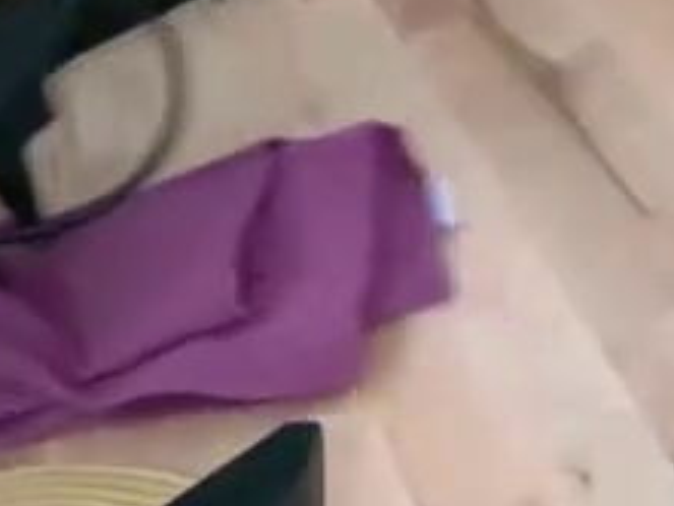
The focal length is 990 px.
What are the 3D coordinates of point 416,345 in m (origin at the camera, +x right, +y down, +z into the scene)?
(0.032, 0.037, 0.392)

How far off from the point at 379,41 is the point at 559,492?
0.28 metres

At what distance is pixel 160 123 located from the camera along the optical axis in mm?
537

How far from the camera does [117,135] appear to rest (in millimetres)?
544

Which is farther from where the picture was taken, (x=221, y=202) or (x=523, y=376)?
(x=221, y=202)

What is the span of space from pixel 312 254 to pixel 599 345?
5.14 inches

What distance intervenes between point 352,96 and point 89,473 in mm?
222

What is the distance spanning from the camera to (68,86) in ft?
1.93

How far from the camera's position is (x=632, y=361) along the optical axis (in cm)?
35.5

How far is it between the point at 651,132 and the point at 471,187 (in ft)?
0.27

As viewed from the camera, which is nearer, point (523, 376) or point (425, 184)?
point (523, 376)

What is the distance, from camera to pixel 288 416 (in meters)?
0.39

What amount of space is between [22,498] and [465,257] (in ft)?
0.68

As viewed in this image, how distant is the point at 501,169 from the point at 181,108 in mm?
192

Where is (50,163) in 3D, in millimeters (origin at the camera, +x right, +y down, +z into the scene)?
(-154, -48, 548)

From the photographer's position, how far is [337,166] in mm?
452

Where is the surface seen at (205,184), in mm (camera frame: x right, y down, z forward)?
(-61, -32, 472)

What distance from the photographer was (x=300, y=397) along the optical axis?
1.294ft

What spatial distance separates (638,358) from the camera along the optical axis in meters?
0.35

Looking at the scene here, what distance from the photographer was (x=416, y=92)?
48.6 centimetres
